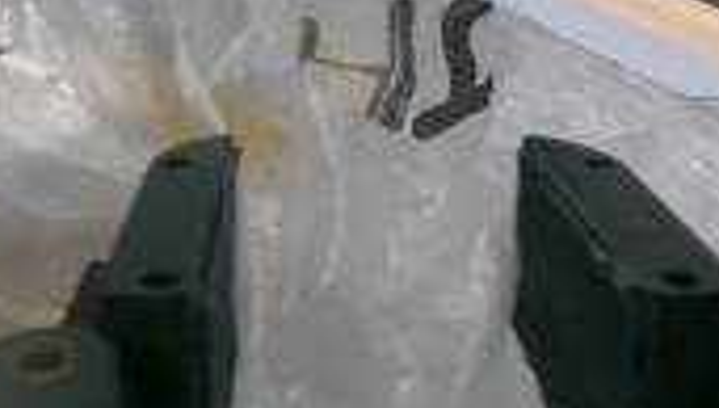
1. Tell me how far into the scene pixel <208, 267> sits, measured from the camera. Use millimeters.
Approximately 78 millimeters
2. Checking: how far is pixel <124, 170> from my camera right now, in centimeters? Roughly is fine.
Approximately 14 centimeters
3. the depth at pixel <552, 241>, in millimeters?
Approximately 92 millimeters
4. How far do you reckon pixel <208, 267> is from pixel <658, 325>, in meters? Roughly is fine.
Approximately 0.04 meters
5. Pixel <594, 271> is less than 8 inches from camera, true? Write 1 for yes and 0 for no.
1
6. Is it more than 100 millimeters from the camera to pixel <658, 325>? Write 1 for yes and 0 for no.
0
